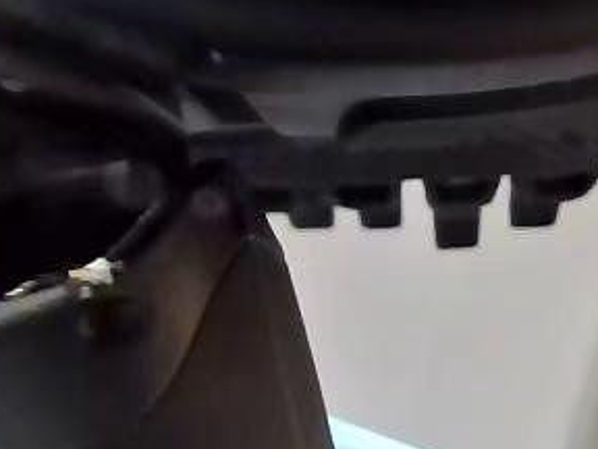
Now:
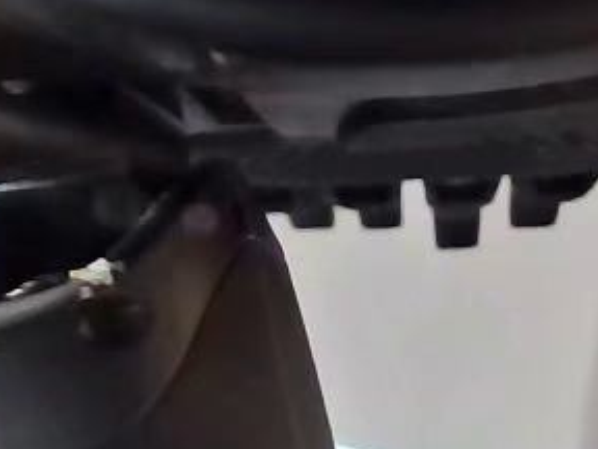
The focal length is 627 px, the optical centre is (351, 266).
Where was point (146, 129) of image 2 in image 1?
on the gripper
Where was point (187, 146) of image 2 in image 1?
on the gripper
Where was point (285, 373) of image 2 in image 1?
on the gripper
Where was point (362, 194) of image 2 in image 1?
on the gripper
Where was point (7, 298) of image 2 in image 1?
on the gripper
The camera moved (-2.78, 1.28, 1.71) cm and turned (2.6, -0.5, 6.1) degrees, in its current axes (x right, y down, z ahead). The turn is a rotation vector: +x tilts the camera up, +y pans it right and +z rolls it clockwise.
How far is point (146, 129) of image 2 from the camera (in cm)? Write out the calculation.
In image 1: it moves with the camera, so can't triangulate
Estimated depth ≈ 6.9 cm
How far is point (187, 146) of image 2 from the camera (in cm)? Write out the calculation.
In image 1: it moves with the camera, so can't triangulate
Estimated depth ≈ 7.1 cm
